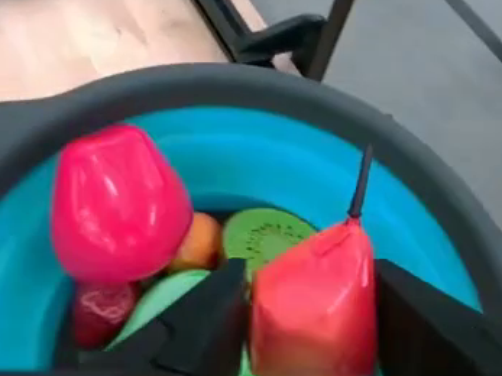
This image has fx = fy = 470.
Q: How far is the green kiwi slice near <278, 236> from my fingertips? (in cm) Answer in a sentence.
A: From the fingertips, the distance to the green kiwi slice near <278, 236> comes to 9.9 centimeters.
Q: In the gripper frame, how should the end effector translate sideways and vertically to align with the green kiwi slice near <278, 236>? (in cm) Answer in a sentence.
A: The sideways and vertical offset from the gripper's axis to the green kiwi slice near <278, 236> is 0.4 centimeters to the left and 3.3 centimeters down.
